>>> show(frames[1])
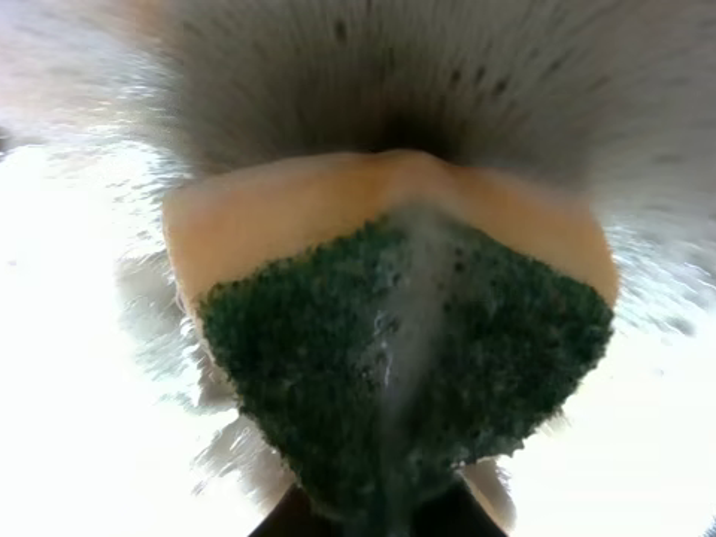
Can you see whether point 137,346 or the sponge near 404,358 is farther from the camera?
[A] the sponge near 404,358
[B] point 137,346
[B] point 137,346

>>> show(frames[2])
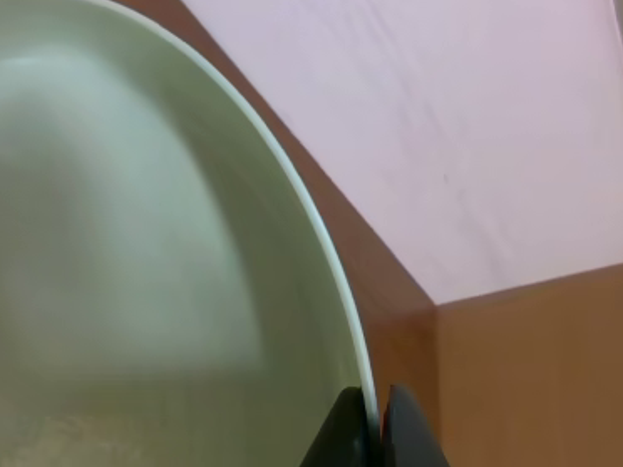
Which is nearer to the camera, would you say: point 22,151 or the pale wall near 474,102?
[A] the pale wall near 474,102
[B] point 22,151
[B] point 22,151

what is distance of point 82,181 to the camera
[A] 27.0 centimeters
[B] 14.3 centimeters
[B] 14.3 centimeters

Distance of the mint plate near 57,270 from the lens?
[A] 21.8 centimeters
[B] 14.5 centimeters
[B] 14.5 centimeters

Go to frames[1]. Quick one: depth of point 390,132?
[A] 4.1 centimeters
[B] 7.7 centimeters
[B] 7.7 centimeters

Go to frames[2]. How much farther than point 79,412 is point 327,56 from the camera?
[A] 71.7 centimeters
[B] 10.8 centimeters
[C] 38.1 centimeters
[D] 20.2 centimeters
[C] 38.1 centimeters

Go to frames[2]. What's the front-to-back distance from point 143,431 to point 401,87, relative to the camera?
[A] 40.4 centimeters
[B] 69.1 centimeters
[A] 40.4 centimeters

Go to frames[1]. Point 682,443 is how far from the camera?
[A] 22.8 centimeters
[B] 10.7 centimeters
[B] 10.7 centimeters

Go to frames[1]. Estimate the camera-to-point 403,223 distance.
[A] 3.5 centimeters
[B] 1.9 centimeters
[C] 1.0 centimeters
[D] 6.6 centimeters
[D] 6.6 centimeters

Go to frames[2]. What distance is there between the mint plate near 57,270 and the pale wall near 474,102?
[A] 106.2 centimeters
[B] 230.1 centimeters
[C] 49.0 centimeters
[C] 49.0 centimeters

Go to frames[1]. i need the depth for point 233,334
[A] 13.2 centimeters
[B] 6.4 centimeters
[B] 6.4 centimeters

